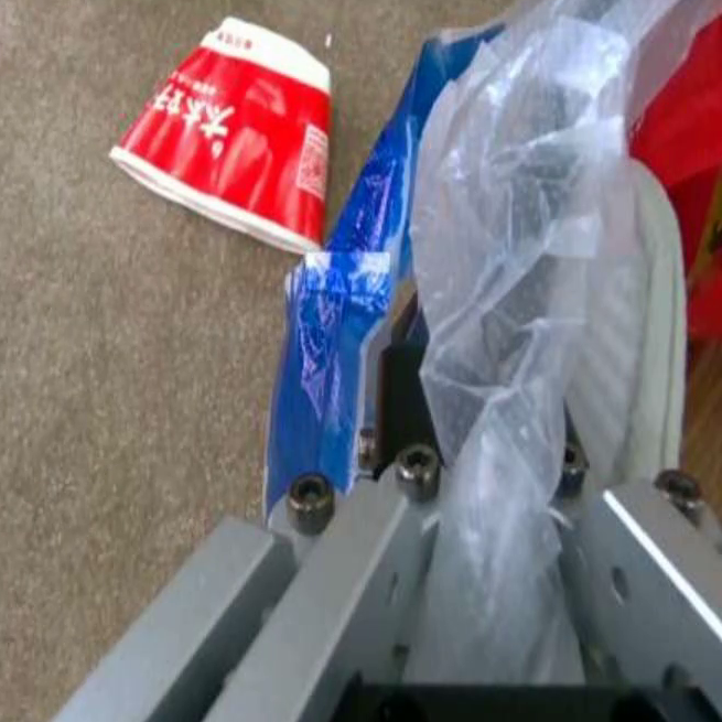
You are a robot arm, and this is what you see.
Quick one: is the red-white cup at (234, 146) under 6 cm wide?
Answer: No
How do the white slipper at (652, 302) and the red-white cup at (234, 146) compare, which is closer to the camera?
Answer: The white slipper
